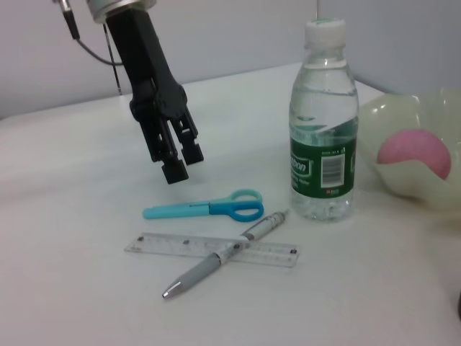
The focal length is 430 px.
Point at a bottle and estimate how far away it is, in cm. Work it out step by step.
Location: (323, 122)
Edges: (323, 19), (323, 220)
Size in pixels = 220 - 19 = 201 px
True size ≈ 18.0 cm
Depth = focal length · true size / size in pixels = 430 · 18.0 / 201 = 38.5 cm
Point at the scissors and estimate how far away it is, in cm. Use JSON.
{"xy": [209, 209], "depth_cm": 44.5}
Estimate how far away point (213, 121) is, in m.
0.67
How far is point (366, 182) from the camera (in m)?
0.47
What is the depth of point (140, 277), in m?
0.37
